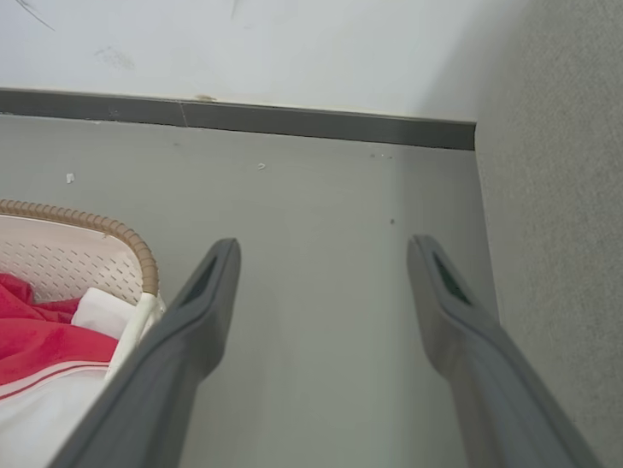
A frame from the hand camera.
farther one between the spot at x=72, y=406 and the spot at x=584, y=189: The spot at x=72, y=406
the spot at x=252, y=283 distance to camera: 0.455 m
the spot at x=570, y=54 depth from viewpoint: 0.245 m
